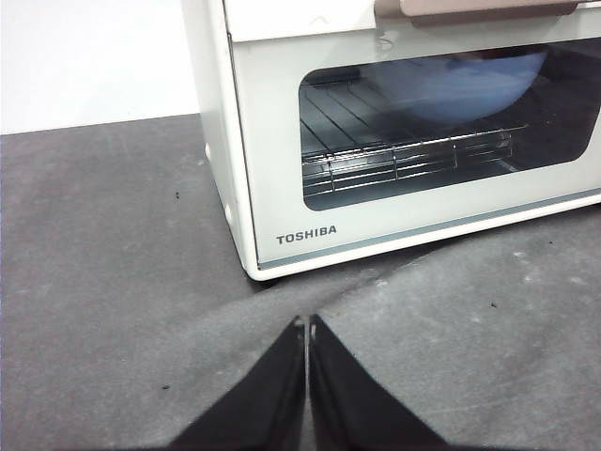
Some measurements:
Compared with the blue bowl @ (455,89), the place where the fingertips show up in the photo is lower.
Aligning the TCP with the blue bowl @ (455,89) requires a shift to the right.
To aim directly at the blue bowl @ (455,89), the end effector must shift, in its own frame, up.
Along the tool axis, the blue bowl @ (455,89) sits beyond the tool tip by 8.5 in.
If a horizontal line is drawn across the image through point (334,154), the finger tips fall below it.
